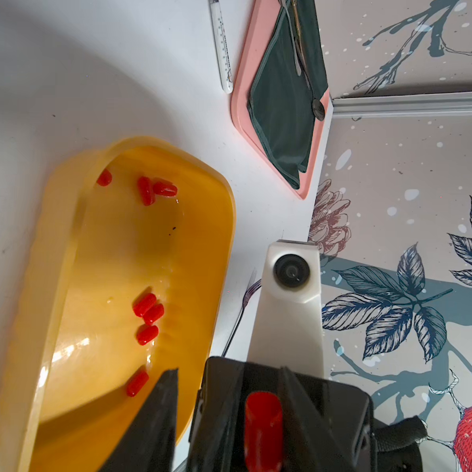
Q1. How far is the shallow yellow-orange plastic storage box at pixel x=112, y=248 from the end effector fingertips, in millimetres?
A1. Approximately 167 millimetres.

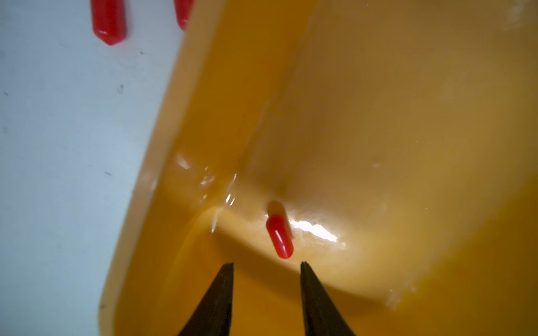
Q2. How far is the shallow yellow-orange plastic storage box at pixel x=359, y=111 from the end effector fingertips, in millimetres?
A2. Approximately 90 millimetres.

